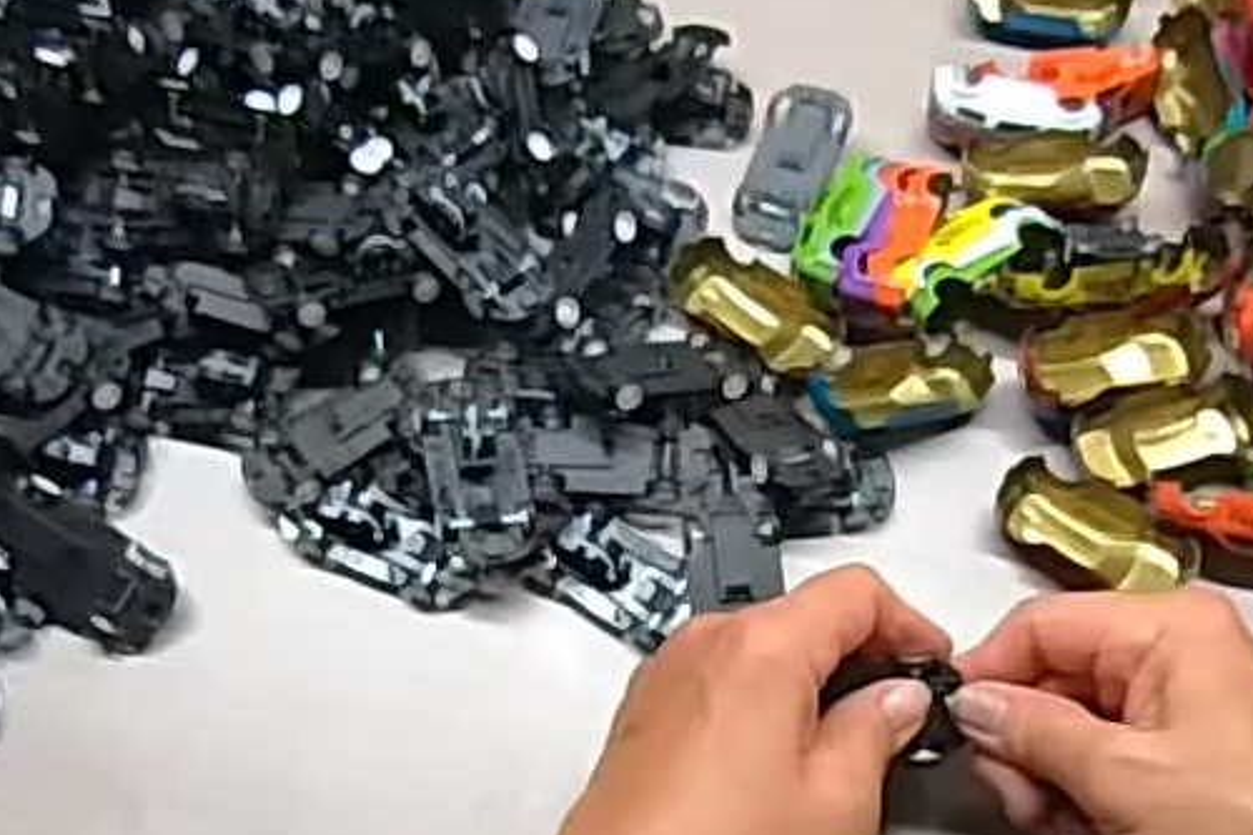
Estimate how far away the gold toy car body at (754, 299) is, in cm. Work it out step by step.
Edge pixels: (674, 259), (838, 357)
Physical size ≈ 6.6 cm
Size in the image = sqrt((838 - 674)^2 + (357 - 259)^2) = 191 px
Focal length ≈ 1420 px
Depth = focal length * physical size / size in the image = 1420 * 6.6 / 191 = 49.1 cm
